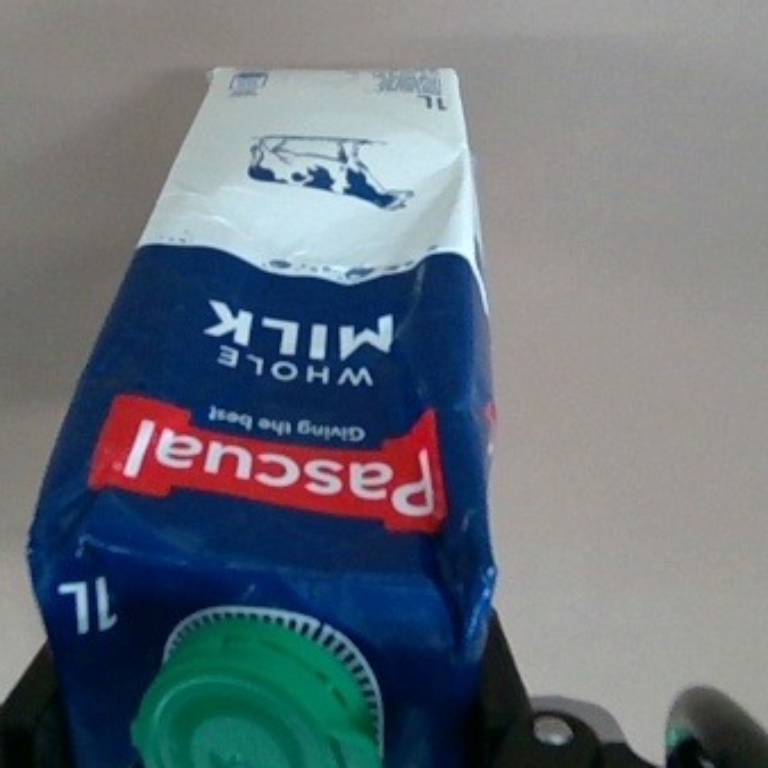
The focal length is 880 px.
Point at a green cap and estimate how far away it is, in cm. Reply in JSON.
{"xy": [253, 732], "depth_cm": 11.1}
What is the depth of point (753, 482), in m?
0.44
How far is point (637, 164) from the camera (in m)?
0.36
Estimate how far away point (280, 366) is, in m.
0.15
